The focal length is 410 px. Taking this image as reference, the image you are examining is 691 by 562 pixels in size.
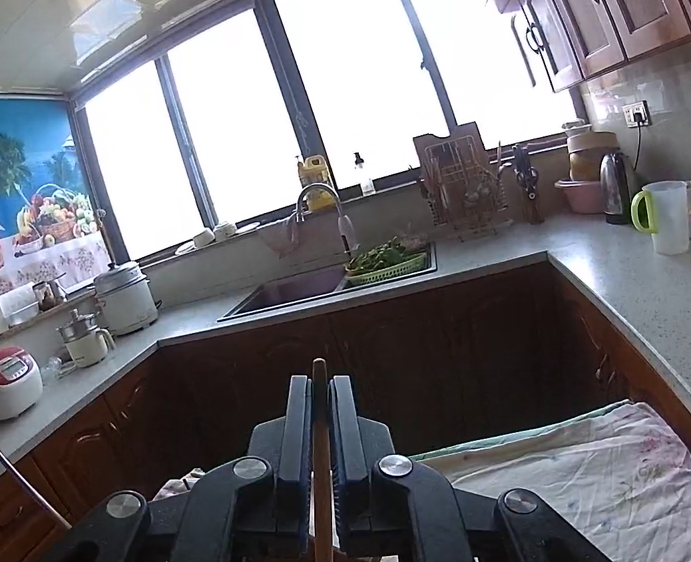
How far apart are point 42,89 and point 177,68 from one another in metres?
0.87

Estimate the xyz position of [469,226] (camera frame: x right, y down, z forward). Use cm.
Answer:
(47.5, -20.8, 150.9)

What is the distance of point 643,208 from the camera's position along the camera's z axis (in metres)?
0.80

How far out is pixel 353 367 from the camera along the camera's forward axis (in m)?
1.34

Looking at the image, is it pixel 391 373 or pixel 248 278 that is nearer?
pixel 391 373

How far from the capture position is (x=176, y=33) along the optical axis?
70.78 inches

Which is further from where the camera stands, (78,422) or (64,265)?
(64,265)

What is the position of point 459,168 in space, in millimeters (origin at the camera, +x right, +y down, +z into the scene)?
(426, -412, 1440)

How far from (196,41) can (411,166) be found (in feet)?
4.42

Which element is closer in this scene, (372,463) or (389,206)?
(372,463)

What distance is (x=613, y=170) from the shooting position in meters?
1.05

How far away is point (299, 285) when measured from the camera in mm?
1739

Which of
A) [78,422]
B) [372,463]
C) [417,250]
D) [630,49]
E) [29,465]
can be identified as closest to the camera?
[372,463]

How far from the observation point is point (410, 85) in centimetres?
173.3

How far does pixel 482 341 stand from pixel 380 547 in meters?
1.25

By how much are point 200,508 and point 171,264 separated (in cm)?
215.2

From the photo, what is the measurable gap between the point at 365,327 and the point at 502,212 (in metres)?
0.70

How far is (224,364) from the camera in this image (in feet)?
4.69

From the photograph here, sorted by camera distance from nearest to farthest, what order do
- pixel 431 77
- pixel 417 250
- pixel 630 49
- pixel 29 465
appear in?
pixel 630 49 → pixel 29 465 → pixel 417 250 → pixel 431 77

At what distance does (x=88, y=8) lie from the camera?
128.0 cm

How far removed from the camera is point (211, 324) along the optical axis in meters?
1.45

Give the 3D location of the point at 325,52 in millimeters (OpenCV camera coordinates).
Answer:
(-78, -1102, 1761)

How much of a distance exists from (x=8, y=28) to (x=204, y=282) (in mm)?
1617
